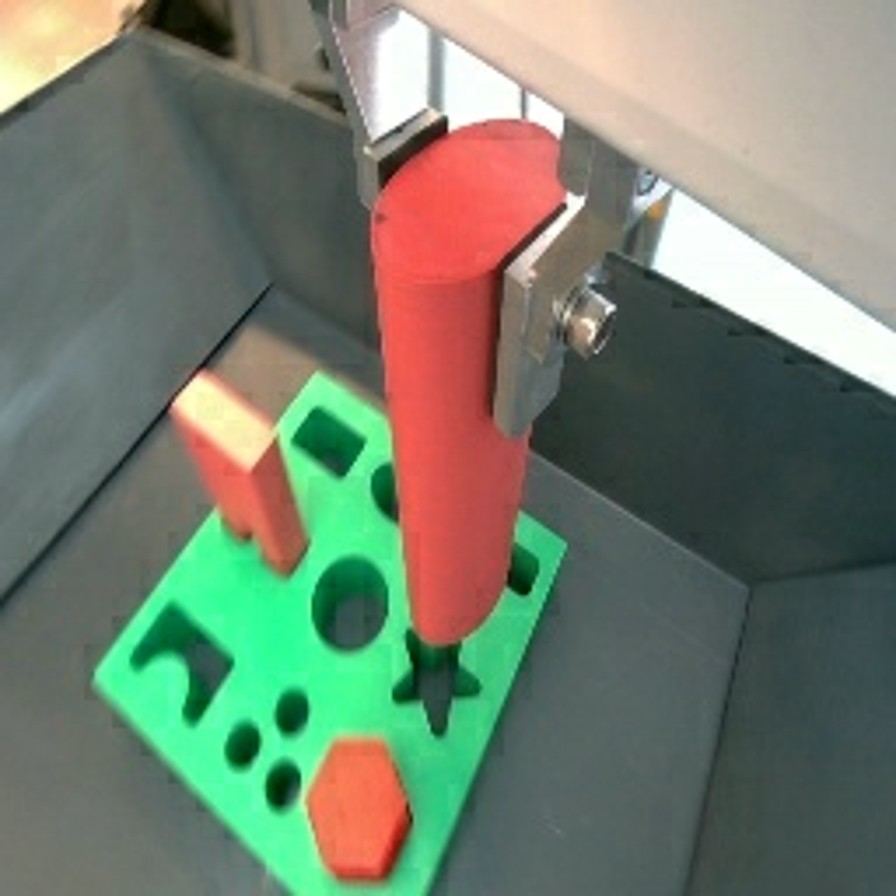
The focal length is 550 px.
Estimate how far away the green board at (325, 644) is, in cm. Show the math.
Real span ≈ 23.0 cm
Endpoints: (185, 547), (484, 755)
Span in pixels = √((484 - 185)² + (755 - 547)²) = 364 px
Distance = focal length · real span / span in pixels = 550 · 23.0 / 364 = 34.8 cm
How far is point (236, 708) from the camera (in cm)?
33.8
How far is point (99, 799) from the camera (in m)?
0.359
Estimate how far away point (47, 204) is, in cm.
44.8
